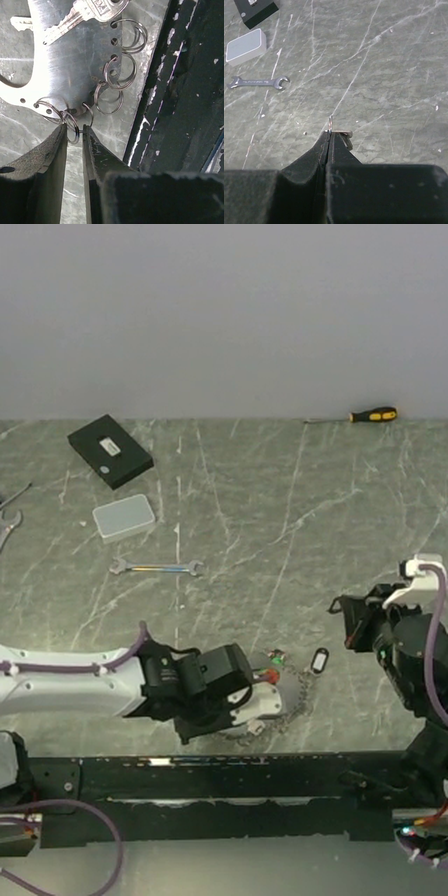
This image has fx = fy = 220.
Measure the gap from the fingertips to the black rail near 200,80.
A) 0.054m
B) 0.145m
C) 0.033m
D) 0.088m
D) 0.088m

